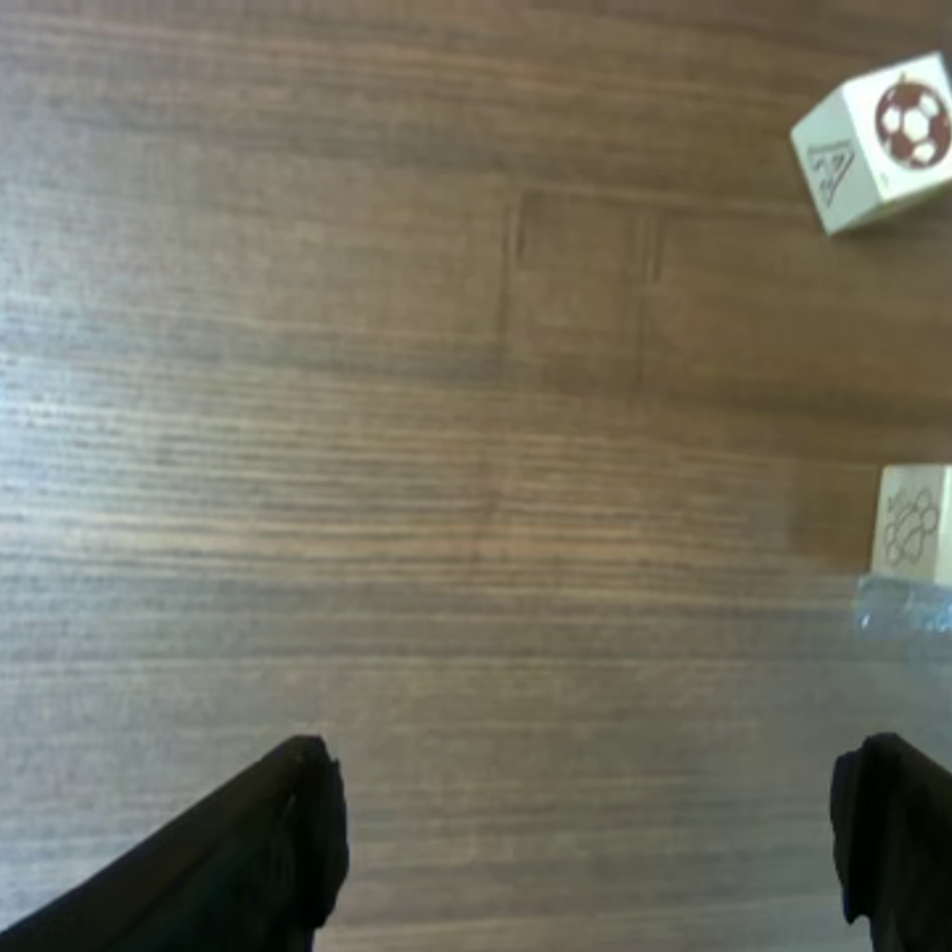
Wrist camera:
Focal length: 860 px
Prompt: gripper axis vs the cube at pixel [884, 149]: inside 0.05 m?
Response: No

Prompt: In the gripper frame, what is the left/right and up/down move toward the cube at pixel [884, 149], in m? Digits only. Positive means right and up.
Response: 0.068, 0.053

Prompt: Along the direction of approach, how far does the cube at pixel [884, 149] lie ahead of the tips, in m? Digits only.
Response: 0.149

